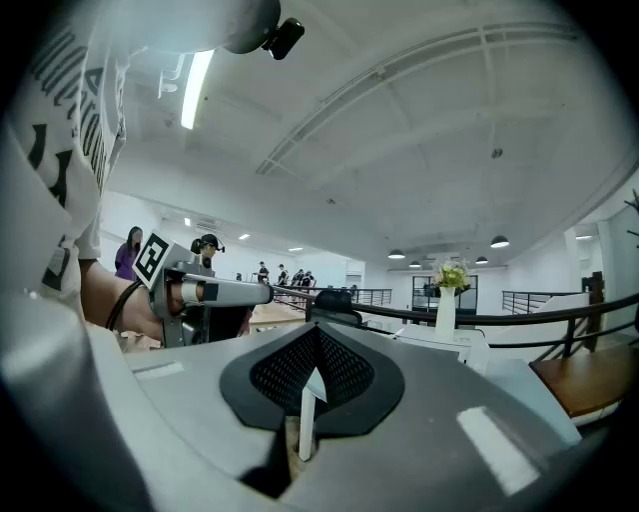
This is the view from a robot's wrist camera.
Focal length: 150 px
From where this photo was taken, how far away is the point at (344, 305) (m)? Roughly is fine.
1.22
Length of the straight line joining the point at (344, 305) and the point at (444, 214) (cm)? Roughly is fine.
434
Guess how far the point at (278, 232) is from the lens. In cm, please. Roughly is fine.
343
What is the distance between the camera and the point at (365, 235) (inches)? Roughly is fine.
186
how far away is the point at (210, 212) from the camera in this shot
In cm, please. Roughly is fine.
261
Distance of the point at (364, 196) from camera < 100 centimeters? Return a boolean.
False
